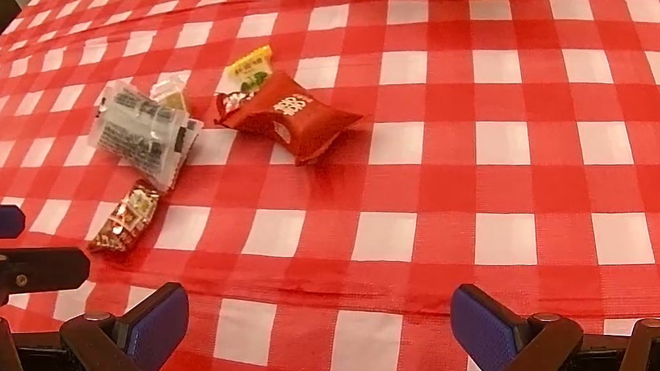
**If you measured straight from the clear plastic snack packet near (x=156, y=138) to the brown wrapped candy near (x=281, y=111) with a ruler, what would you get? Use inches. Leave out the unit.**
3.1

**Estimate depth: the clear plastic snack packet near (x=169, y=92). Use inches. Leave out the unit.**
13.0

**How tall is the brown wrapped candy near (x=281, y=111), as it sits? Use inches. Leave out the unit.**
1.1

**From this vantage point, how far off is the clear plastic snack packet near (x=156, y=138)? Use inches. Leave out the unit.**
10.6

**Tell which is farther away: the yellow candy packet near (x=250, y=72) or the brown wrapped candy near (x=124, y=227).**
yellow candy packet

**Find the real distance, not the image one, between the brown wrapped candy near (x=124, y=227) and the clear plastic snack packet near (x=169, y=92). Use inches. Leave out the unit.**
4.6

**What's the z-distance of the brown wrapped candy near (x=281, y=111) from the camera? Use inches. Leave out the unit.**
9.8

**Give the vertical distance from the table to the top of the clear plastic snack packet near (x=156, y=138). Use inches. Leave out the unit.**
1.2

